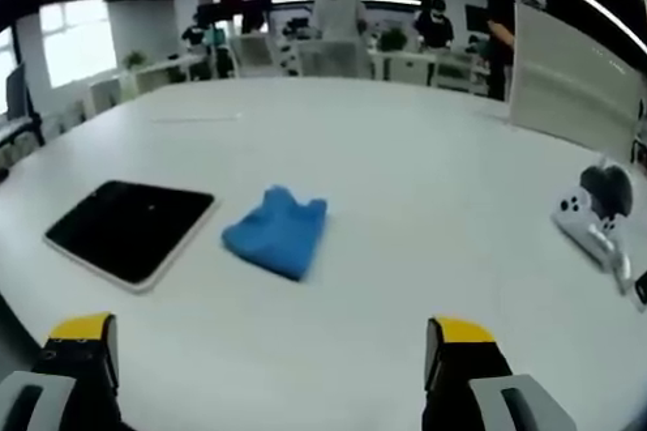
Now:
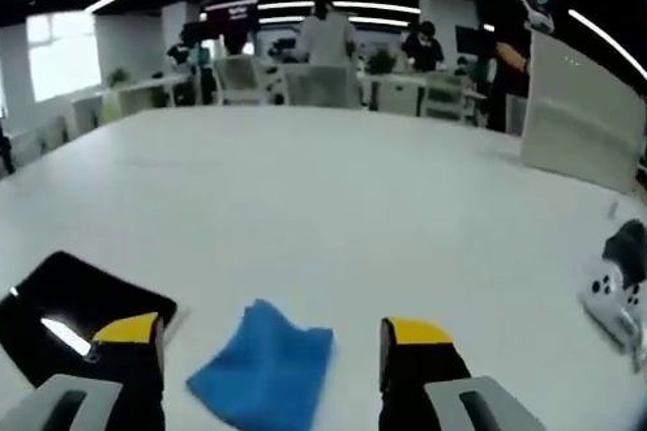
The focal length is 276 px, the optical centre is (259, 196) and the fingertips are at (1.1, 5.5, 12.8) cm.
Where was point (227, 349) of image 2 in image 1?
[251, 213]
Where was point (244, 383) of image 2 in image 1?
[262, 233]
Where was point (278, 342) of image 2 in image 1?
[287, 211]
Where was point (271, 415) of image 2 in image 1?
[281, 252]
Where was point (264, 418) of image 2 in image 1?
[275, 253]
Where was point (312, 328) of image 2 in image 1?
[312, 200]
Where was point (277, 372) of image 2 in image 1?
[285, 228]
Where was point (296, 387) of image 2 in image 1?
[300, 235]
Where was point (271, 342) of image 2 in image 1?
[283, 211]
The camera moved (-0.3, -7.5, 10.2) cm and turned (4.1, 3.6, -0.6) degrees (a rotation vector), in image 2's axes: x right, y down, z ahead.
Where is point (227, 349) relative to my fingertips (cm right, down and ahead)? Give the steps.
In image 1: (251, 213)
Lens distortion: too large to triangulate
Estimated depth ~ 18.7 cm
Right of the camera ~ -2.5 cm
Down from the camera ~ 11.6 cm
From the fingertips = (right, down, depth) - fingertips = (-2.5, 11.6, 18.7) - (1.1, 5.5, 12.8) = (-3.6, 6.1, 5.9) cm
Would the fingertips close on that exact spot? no
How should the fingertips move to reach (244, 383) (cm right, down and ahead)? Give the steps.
In image 1: (262, 233)
Lens distortion: too large to triangulate
Estimated depth ~ 16.1 cm
Right of the camera ~ -1.1 cm
Down from the camera ~ 13.0 cm
From the fingertips = (right, down, depth) - fingertips = (-1.1, 13.0, 16.1) - (1.1, 5.5, 12.8) = (-2.2, 7.5, 3.3) cm
Would the fingertips close on that exact spot? no
